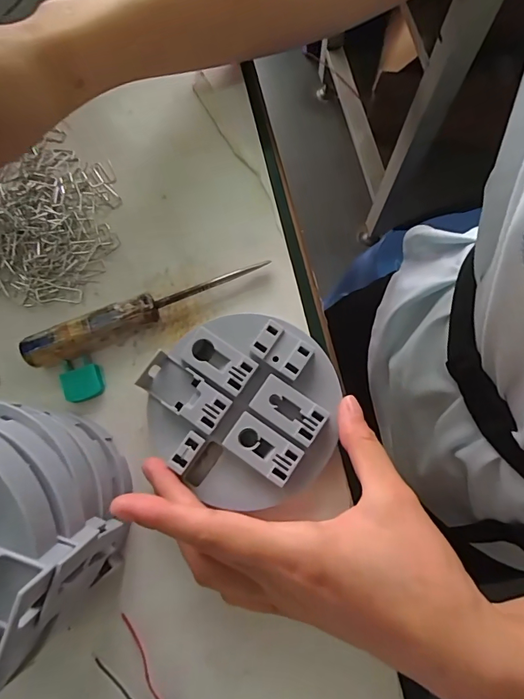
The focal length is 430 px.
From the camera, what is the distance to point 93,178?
0.275m

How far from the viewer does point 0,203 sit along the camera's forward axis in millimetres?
266

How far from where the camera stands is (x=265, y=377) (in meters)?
0.227

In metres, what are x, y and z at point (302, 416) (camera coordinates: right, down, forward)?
(0.021, 0.035, 0.222)

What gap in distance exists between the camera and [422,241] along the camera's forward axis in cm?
40.9

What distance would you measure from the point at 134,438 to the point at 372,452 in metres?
0.130

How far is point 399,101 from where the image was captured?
953 mm

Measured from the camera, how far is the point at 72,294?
260 mm

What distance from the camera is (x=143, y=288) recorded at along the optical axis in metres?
0.260

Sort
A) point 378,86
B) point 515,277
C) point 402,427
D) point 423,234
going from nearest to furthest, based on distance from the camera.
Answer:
point 515,277 → point 402,427 → point 423,234 → point 378,86

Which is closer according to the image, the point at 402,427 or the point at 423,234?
the point at 402,427

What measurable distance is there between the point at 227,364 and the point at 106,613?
14.4cm

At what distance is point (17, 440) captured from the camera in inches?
6.29

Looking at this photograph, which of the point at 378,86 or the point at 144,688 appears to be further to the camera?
the point at 378,86

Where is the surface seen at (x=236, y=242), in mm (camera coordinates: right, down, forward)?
(-16, -67, 267)

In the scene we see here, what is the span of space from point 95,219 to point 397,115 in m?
0.933

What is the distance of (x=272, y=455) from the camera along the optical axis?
0.217 metres

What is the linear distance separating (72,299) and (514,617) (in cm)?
27.6

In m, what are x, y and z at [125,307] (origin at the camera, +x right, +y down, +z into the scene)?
(-0.077, -0.024, 0.239)

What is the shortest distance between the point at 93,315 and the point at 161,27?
0.157 meters

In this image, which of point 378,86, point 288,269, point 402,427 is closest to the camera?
point 288,269

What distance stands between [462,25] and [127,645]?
70.4 cm

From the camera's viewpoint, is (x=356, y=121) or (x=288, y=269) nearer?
(x=288, y=269)
